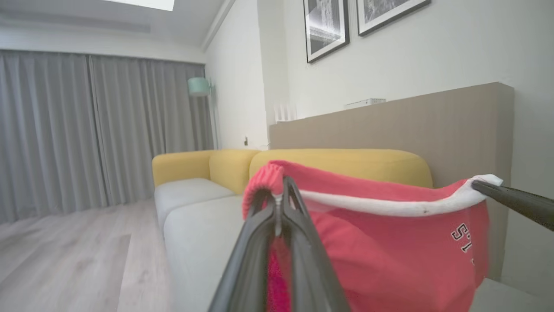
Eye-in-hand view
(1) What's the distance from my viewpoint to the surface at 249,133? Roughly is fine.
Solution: The camera sees the surface at 249,133 at a depth of 2.30 m.
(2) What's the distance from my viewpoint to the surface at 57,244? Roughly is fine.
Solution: The camera sees the surface at 57,244 at a depth of 1.71 m.
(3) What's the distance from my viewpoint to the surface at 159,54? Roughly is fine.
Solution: The camera sees the surface at 159,54 at a depth of 3.09 m.
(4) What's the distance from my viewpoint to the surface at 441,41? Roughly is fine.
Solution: The camera sees the surface at 441,41 at a depth of 0.98 m.
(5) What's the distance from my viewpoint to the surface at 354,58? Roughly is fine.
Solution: The camera sees the surface at 354,58 at a depth of 1.41 m.
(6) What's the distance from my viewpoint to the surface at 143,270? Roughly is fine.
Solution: The camera sees the surface at 143,270 at a depth of 1.30 m.
